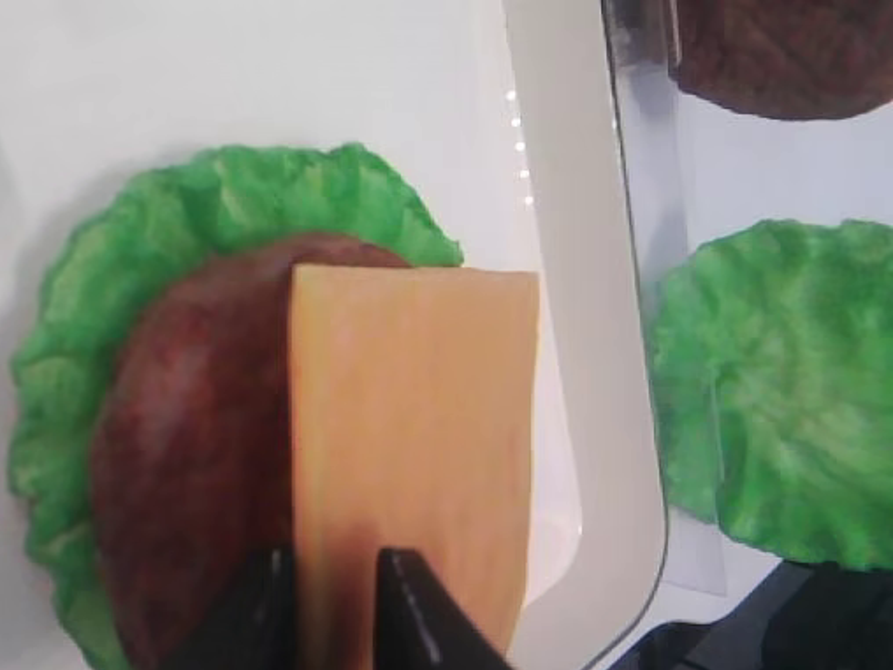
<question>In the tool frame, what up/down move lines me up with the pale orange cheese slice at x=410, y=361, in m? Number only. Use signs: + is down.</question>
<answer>-0.025</answer>
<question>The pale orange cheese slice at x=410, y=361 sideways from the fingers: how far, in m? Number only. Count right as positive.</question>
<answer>0.011</answer>
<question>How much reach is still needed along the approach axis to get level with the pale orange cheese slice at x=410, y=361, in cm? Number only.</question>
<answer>2.1</answer>
